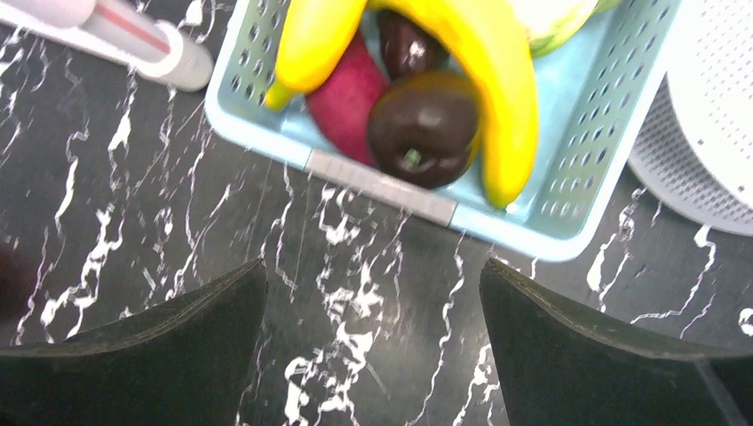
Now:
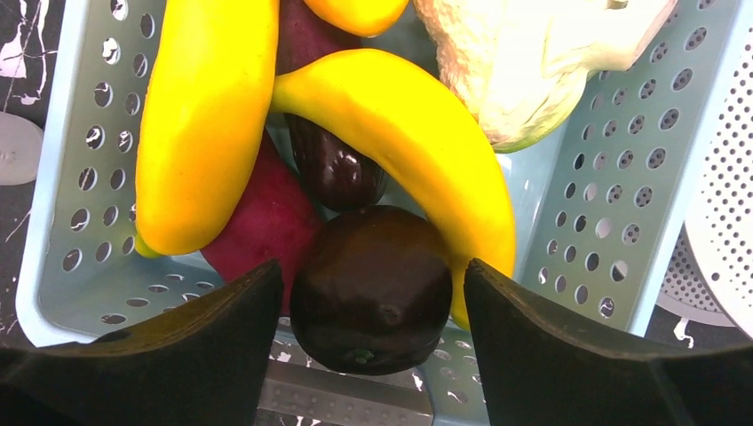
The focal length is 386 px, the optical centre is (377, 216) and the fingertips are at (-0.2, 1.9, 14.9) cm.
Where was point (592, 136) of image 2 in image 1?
[615, 50]
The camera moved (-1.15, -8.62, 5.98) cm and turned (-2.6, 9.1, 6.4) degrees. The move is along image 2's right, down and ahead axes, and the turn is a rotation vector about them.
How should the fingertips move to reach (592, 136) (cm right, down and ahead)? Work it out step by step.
Same point in image 1: (615, 50)
Lens distortion: small
Without the rotation = (615, 50) rotated by (2.6, -9.1, -6.4) degrees = (522, 21)
Shift in y = 21 - 136 = -115 px
Pixels from centre = 21 - 216 = -195 px
Depth = (focal length * move down - pixels from centre * move ahead) / shift = (386 * (-8.62) - (-195) * 5.98) / (-115) = (-3327.32 - (-1166.1)) / (-115) = -2161.22 / (-115) = 18.8 cm
Right of the camera ≈ 10.6 cm
Down from the camera ≈ -4.0 cm
From the fingertips = (right, down, depth) - fingertips = (10.6, -4.0, 18.8) - (-0.2, 1.9, 14.9) = (10.8, -5.9, 3.9) cm
Between the fingers? no
